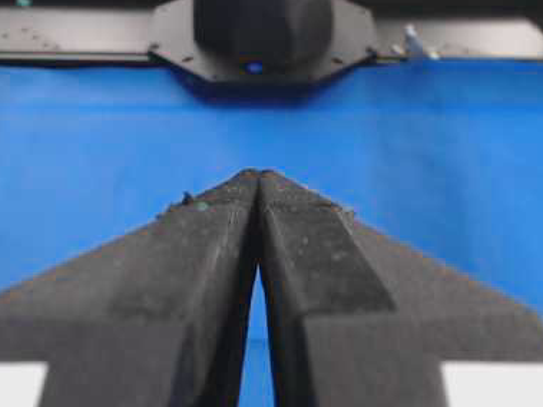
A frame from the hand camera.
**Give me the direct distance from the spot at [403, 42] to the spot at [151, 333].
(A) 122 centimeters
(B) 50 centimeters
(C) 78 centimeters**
C

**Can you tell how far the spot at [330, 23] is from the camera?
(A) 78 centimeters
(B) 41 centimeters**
A

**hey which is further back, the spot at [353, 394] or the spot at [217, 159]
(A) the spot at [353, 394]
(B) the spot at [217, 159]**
B

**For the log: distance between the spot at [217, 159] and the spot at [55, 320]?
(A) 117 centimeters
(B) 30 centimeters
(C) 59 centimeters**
C

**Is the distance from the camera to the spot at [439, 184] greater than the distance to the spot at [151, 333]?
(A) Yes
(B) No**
A

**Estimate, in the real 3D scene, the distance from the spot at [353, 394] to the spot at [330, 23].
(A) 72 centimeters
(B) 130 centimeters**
A

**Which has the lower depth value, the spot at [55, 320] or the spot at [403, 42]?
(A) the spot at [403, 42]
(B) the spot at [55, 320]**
B

